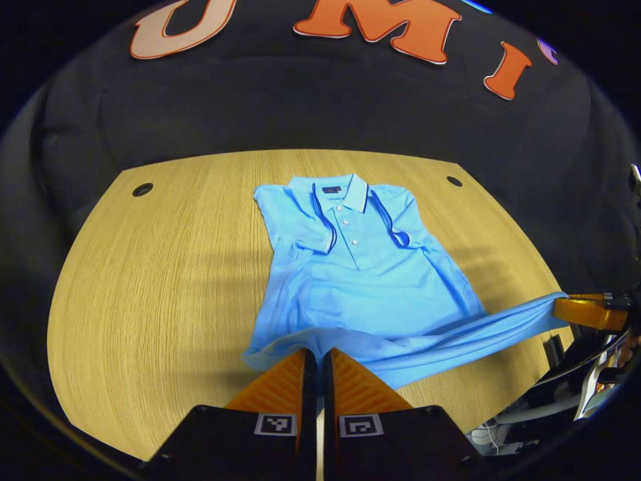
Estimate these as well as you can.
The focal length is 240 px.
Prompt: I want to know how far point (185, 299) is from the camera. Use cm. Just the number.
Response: 26.1

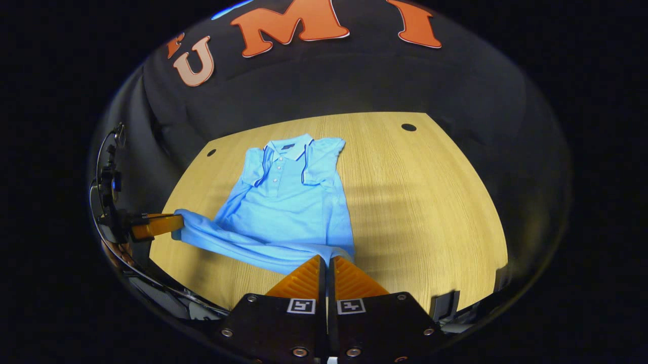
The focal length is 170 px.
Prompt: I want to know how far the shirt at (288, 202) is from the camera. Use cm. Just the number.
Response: 34.8

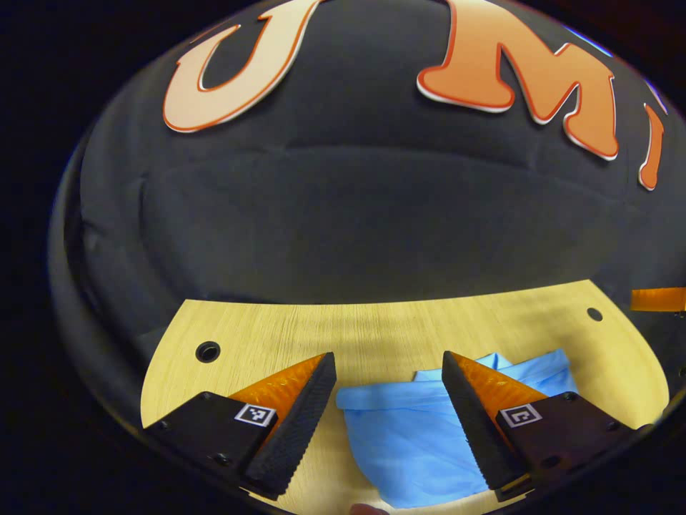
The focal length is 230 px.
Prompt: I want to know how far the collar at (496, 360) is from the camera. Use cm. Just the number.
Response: 25.5

